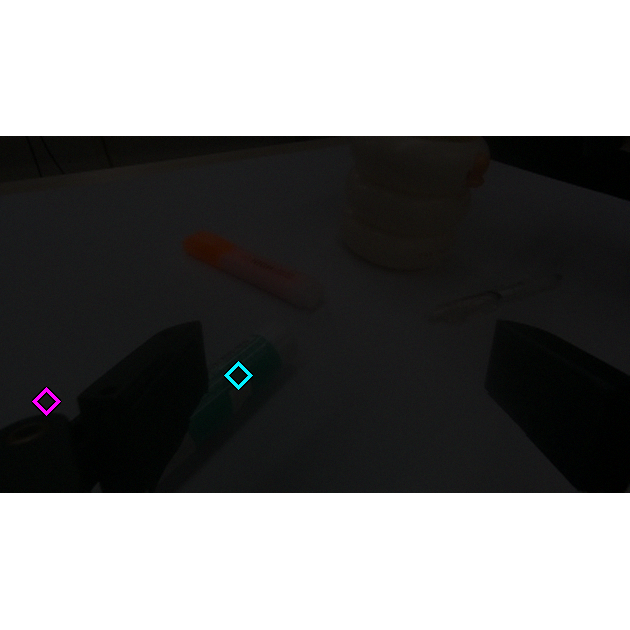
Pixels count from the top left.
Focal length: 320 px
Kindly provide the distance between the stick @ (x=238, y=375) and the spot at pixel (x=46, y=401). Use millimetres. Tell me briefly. Around 98 millimeters.
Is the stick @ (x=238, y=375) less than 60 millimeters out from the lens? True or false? false
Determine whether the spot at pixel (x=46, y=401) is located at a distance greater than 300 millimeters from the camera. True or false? false
